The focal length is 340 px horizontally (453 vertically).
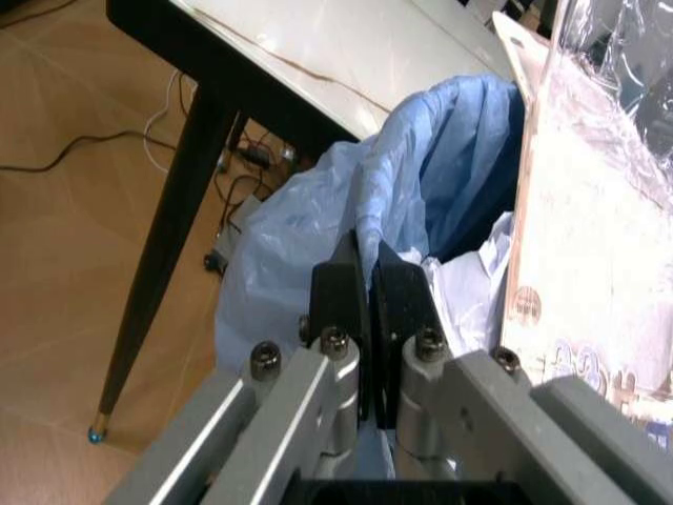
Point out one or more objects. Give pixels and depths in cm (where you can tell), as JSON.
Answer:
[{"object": "crinkly light blue bag", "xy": [442, 179], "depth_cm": 20.0}, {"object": "tall clear plastic pack", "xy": [599, 242]}]

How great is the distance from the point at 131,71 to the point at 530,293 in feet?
4.87

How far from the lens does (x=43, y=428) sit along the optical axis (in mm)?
692

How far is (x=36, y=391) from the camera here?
0.71 metres

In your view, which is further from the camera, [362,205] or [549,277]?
[549,277]

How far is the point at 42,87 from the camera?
3.456 ft

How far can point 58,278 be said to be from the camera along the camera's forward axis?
831 millimetres

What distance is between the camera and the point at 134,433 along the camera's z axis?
764 mm

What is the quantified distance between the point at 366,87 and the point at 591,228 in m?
0.21

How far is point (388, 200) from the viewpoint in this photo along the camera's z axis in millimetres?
147

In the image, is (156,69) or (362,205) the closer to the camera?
(362,205)

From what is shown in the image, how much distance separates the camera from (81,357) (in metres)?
0.78

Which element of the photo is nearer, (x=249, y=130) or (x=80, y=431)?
(x=80, y=431)

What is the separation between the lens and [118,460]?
2.385ft

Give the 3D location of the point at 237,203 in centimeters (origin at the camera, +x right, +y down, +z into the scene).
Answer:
(-34.5, -13.4, 120.8)

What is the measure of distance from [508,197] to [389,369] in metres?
0.15

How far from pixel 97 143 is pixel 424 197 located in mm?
1186

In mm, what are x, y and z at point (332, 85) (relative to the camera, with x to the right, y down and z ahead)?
(-1, -109, 293)
